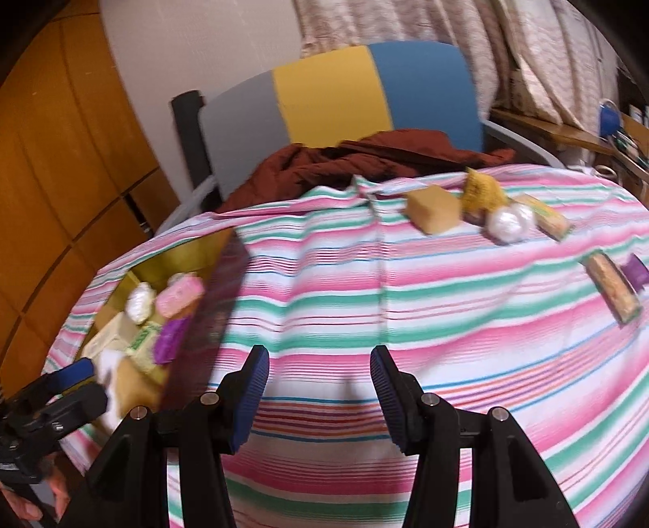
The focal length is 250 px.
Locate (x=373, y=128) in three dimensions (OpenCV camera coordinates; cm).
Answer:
(19.9, -55.8, 75.7)

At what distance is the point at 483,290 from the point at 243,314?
0.245 meters

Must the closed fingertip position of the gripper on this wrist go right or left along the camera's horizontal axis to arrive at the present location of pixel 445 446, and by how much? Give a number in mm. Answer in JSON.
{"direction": "right", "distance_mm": 35}

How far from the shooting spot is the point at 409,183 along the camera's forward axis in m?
0.342

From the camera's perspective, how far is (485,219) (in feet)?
0.831

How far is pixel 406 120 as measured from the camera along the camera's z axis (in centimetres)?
71.6

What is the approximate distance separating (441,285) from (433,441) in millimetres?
186

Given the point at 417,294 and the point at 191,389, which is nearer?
the point at 191,389

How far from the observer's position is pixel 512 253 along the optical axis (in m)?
0.218

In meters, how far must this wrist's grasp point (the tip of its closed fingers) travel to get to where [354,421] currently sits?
0.064

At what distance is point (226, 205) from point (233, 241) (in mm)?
346

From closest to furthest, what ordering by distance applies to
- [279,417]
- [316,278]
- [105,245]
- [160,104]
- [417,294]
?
[279,417]
[417,294]
[316,278]
[105,245]
[160,104]

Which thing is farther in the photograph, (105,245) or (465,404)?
(105,245)

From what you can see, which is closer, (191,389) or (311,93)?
(191,389)

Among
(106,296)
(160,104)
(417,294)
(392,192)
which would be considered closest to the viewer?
(417,294)

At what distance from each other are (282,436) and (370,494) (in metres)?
0.076

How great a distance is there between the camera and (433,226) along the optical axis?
0.264 m

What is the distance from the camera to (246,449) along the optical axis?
155 mm

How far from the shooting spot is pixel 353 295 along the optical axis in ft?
0.767

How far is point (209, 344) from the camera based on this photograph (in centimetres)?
21.3

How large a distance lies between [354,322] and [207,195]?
0.942 meters

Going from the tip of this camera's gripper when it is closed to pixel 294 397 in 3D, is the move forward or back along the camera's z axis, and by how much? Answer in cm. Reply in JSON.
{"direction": "forward", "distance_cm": 4.7}

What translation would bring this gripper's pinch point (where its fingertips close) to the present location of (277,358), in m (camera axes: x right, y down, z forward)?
(-0.037, 0.030, 0.083)

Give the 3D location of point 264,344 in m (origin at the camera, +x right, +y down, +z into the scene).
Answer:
(-0.051, 0.057, 0.229)

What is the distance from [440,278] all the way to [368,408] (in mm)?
142

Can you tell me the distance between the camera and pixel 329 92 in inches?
27.72

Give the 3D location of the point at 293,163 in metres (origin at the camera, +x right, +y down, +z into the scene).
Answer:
(-0.063, -0.303, 0.575)
